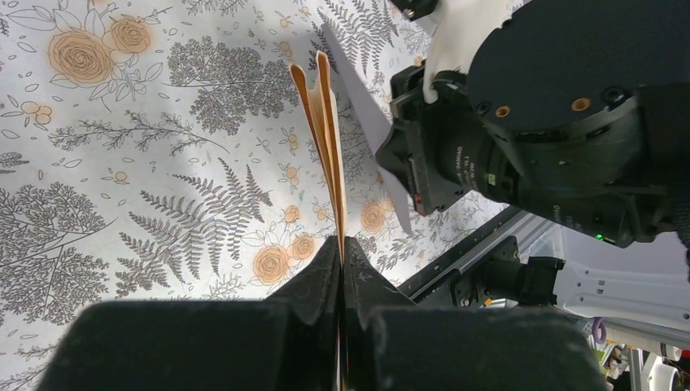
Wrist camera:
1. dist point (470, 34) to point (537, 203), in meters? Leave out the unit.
0.094
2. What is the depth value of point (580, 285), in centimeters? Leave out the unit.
46.2
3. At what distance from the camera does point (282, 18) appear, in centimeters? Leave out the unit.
36.5
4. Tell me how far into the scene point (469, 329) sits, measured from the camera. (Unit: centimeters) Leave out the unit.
3.2
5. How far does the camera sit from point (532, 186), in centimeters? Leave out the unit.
17.4
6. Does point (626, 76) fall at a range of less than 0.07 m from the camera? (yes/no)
no
